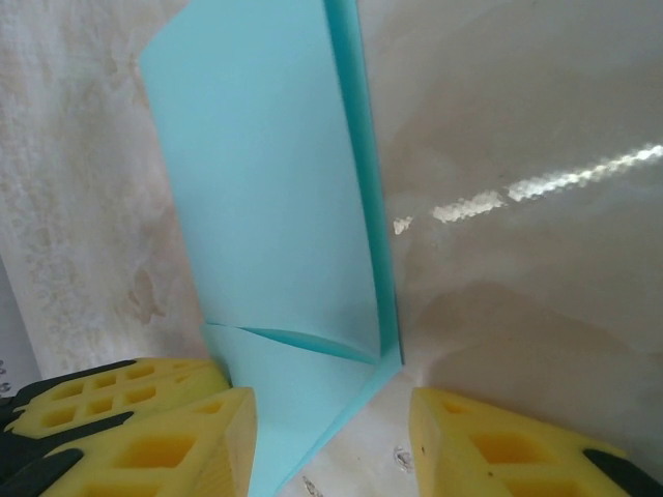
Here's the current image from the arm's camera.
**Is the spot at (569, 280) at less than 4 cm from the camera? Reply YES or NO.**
NO

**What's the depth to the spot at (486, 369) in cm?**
8.4

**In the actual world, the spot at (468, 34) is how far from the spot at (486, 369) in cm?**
6.4

